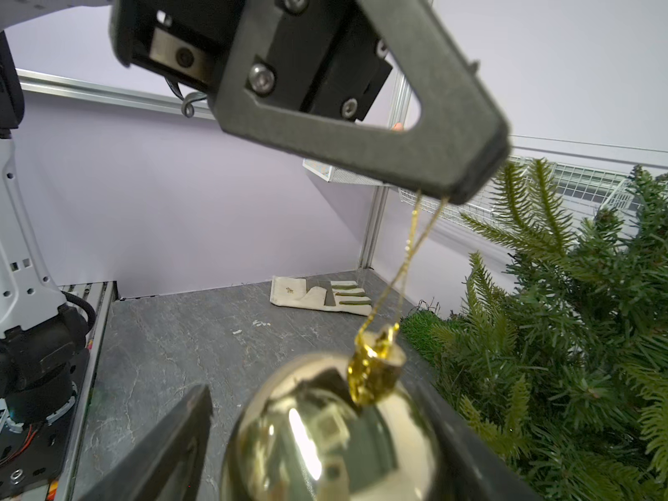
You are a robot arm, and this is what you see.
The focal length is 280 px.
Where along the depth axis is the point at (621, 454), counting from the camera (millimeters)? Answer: approx. 219 millimeters
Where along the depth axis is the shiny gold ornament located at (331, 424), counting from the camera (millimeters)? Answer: approx. 69 millimeters
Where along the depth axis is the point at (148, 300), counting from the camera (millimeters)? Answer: approx. 597 millimeters
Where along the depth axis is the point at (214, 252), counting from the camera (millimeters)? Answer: approx. 678 millimeters
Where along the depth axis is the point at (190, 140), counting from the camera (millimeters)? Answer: approx. 572 millimeters
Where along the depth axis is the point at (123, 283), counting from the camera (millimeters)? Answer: approx. 592 millimeters
